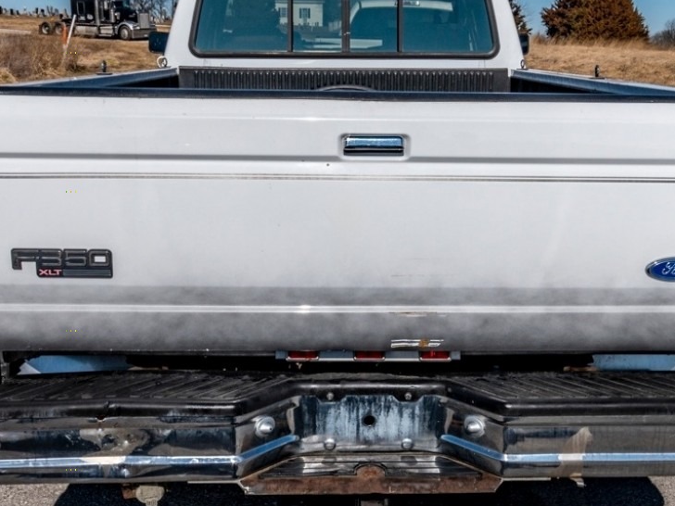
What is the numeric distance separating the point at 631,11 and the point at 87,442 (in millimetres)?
58214

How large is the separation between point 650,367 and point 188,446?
1507 mm

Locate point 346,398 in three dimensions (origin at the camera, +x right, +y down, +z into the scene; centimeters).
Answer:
(3, 45, 248)

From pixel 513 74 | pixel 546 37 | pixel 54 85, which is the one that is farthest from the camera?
pixel 546 37

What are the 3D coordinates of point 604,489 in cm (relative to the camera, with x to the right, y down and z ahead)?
(115, 102, 349)

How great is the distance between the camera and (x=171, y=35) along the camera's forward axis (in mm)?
4677

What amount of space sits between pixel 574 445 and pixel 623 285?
0.50 m

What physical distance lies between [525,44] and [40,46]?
21.5m

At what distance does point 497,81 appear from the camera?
4.63 metres

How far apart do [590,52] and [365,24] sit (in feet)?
132

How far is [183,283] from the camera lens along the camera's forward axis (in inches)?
95.9

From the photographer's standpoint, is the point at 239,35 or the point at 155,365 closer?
the point at 155,365

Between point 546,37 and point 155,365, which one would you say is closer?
point 155,365

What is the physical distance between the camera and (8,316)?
245cm

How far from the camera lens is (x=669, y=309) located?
246 cm

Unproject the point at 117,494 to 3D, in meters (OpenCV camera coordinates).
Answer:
(-0.92, 1.01, 3.45)

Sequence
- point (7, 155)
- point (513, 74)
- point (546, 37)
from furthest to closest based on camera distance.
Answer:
point (546, 37), point (513, 74), point (7, 155)

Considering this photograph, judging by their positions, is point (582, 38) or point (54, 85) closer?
point (54, 85)

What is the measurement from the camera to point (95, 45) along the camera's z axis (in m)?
37.9

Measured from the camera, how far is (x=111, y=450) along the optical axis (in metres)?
2.41

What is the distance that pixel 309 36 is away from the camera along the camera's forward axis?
4.59 m

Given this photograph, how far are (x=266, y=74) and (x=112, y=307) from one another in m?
2.42

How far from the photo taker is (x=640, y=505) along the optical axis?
337cm
